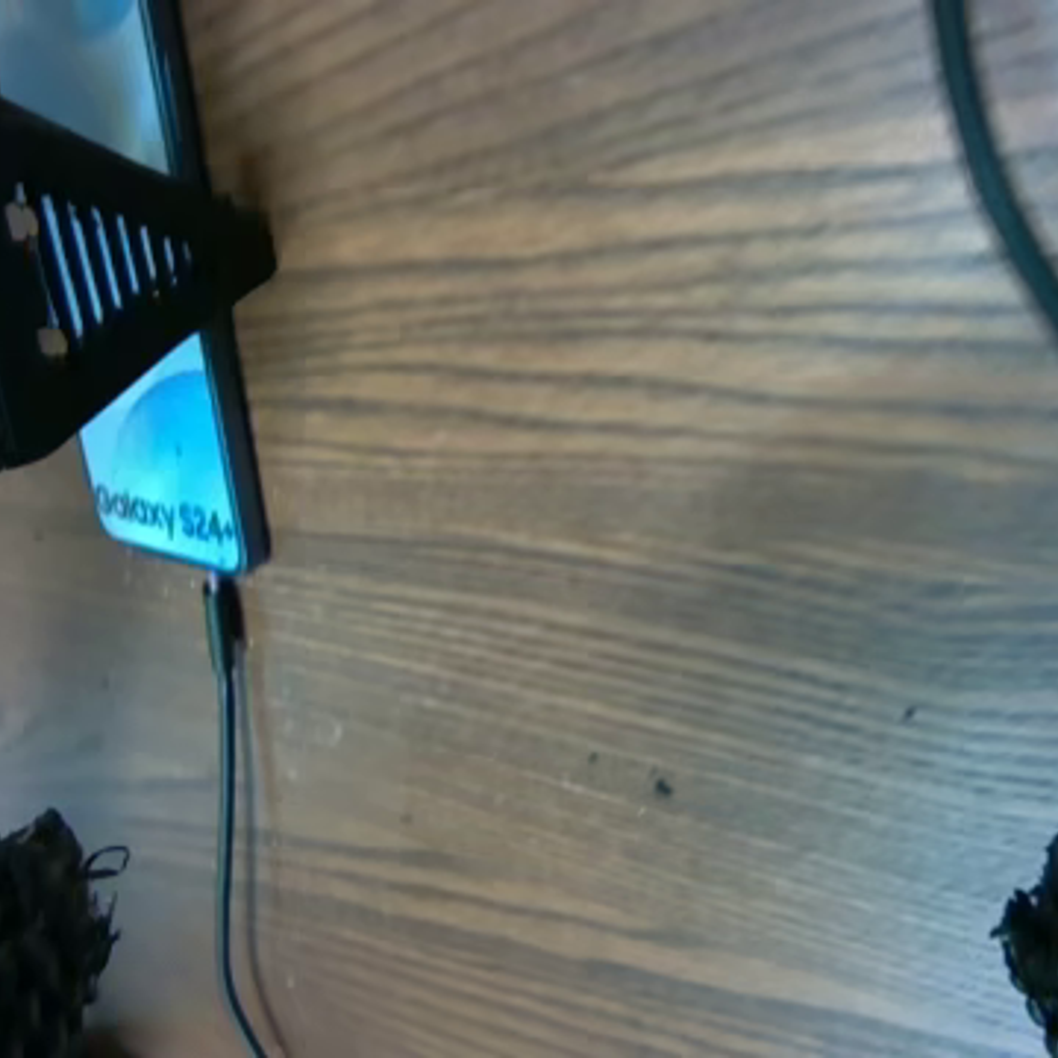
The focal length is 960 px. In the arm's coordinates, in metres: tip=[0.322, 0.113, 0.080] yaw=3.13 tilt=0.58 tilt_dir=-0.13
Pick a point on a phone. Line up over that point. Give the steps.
Phone: at (89, 57)
Going straight down, the gripper lands at: (863, 571)
Offset right in the image ≈ -0.200 m
Offset up in the image ≈ 0.091 m
Image right, in the arm's axes = (cos(yaw), sin(yaw)) = (cos(3.13), sin(3.13)) = (-1.000, 0.012)
Image up, in the arm's axes = (-sin(yaw), cos(yaw)) = (-0.012, -1.000)
Move = offset right · image right + offset up · image up = -0.200 · (-1.000, 0.012) + 0.091 · (-0.012, -1.000) = (0.199, -0.093) m
Target = tip + move = (0.322, 0.113) + (0.199, -0.093) = (0.521, 0.020) m
Distance to move = √(0.199² + (-0.093)²) = 0.220 m
Lined up before the move (within 0.02 m)? 0.220 ≥ 0.02, so no
